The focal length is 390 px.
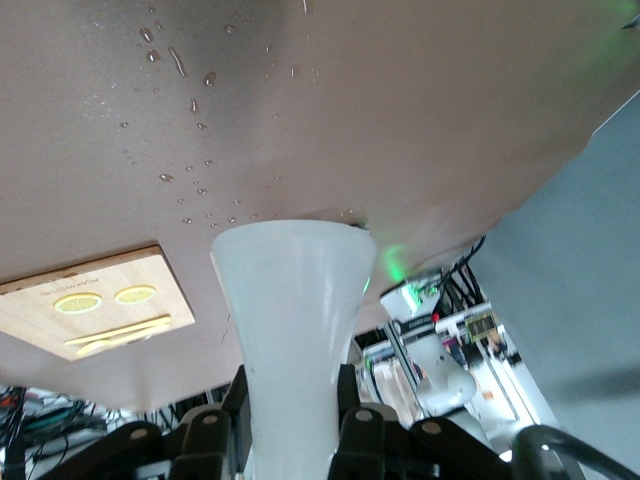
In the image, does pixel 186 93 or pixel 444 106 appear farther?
pixel 444 106

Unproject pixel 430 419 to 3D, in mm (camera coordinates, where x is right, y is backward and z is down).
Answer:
(31, -110, 51)

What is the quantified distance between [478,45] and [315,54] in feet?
0.634

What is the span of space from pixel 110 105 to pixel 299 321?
28.4 centimetres

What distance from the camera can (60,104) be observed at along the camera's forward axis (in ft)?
0.987

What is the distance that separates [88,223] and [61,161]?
10.7cm

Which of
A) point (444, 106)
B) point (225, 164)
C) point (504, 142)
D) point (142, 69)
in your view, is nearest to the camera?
point (142, 69)

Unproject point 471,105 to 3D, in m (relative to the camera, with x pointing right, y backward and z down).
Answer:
(0.200, -0.516, -0.183)

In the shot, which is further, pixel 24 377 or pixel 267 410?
pixel 24 377

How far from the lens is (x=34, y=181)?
357mm

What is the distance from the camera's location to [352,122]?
0.456 m

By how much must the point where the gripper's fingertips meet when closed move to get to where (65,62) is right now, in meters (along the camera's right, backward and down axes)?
(-0.174, -0.111, -0.188)

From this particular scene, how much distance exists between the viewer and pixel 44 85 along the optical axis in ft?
0.932

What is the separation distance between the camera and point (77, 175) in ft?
1.214

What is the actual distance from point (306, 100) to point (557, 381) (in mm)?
2004

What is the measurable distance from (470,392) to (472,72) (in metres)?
0.952

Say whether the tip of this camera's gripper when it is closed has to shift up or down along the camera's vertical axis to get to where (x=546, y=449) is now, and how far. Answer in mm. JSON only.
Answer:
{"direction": "down", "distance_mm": 29}

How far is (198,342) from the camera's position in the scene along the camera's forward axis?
102.0 cm

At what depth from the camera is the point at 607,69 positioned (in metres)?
0.562

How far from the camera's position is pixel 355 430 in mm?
109

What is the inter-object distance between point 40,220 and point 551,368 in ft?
6.898

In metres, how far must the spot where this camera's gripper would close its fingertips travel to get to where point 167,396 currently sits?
1.568

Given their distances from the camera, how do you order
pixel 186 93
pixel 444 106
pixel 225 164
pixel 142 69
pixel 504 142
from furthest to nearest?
1. pixel 504 142
2. pixel 444 106
3. pixel 225 164
4. pixel 186 93
5. pixel 142 69

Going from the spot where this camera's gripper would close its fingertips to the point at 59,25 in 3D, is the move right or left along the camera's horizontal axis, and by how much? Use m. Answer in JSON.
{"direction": "left", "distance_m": 0.163}

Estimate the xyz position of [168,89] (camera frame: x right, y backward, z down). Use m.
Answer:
(-0.130, -0.325, -0.129)

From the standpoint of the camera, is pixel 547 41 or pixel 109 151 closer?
pixel 109 151

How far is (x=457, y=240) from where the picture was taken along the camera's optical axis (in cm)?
108.7
